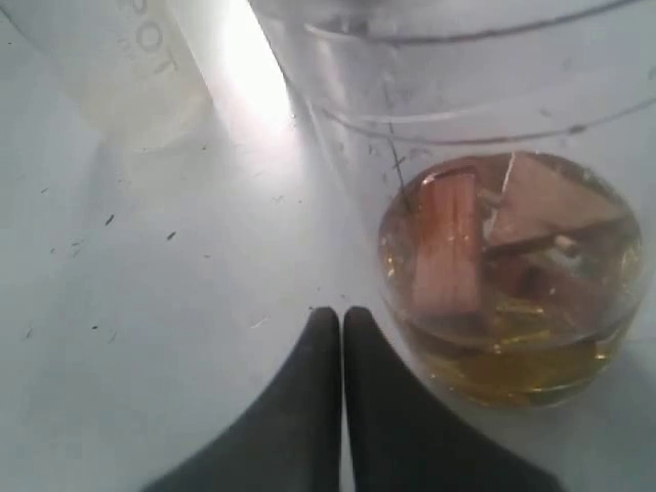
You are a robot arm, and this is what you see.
Question: Depth reading at point [244, 397]?
Answer: 0.217 m.

Question: please estimate depth for point [140, 433]
Answer: 0.217 m.

Question: From the camera's point of view, is point [76, 145] more than 0.3 m away?
Answer: Yes.

Question: Tell me the distance between point [244, 397] and point [69, 26].
Answer: 0.229 m.

